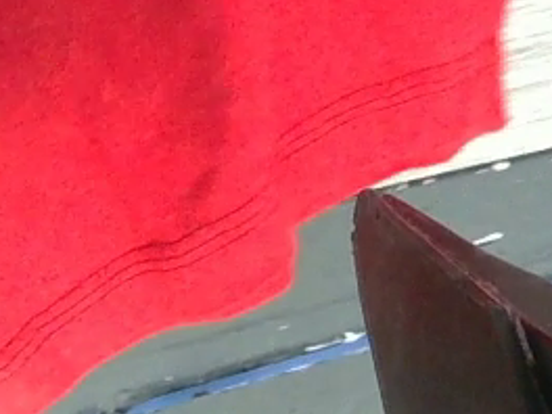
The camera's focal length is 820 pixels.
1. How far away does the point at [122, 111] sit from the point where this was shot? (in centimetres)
19.3
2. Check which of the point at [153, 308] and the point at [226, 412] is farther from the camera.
point at [226, 412]
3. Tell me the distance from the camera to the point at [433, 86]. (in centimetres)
23.0
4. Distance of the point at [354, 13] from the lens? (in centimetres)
20.6
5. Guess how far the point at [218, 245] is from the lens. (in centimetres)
21.7
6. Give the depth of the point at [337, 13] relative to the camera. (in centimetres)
20.4
